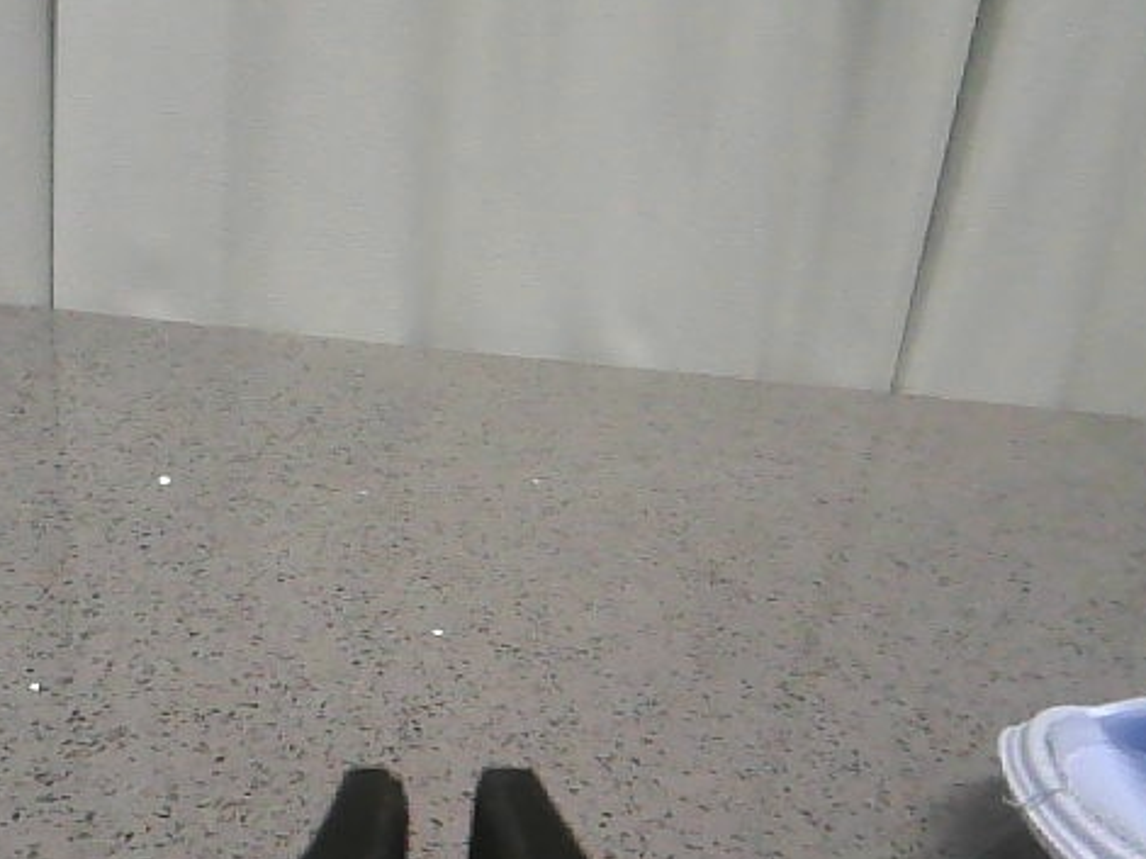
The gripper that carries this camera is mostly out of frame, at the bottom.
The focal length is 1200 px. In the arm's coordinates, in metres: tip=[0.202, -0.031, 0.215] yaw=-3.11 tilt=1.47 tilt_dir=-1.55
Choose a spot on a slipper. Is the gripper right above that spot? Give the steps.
Slipper: pixel (1115, 782)
Spot straight below the gripper: below the image
Gap right in the image ≈ 0.157 m
Gap up in the image ≈ 0.119 m
Image right, in the arm's axes = (cos(yaw), sin(yaw)) = (cos(-3.11), sin(-3.11)) = (-1.000, -0.032)
Image up, in the arm's axes = (-sin(yaw), cos(yaw)) = (0.032, -1.000)
Move = gap right × image right + gap up × image up = 0.157 × (-1.000, -0.032) + 0.119 × (0.032, -1.000) = (-0.153, -0.124) m
Target = tip + move = (0.202, -0.031) + (-0.153, -0.124) = (0.049, -0.155) m
Length of the move = √((-0.153)² + (-0.124)²) = 0.197 m
Lined up (within 0.02 m)? 0.197 ≥ 0.02, so no
